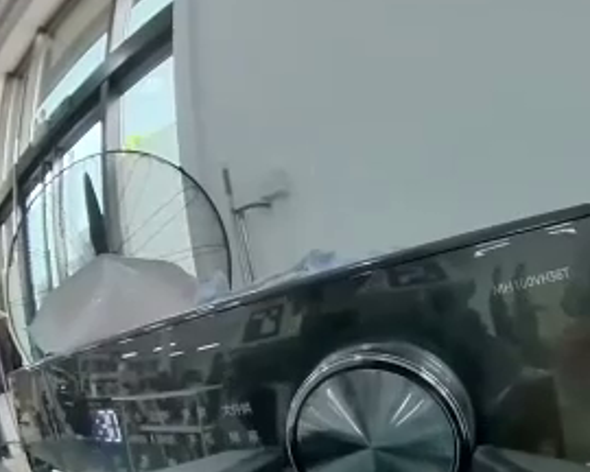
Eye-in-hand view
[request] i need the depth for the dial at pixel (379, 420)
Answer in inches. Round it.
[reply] roughly 3 in
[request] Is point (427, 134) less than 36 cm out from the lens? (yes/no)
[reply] no
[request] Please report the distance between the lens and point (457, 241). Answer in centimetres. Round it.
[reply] roughly 11 cm
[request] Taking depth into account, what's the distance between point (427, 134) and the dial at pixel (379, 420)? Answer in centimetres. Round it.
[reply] roughly 87 cm
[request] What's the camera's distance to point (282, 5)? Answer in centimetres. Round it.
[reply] roughly 110 cm
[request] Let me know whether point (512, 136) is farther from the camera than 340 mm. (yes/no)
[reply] yes
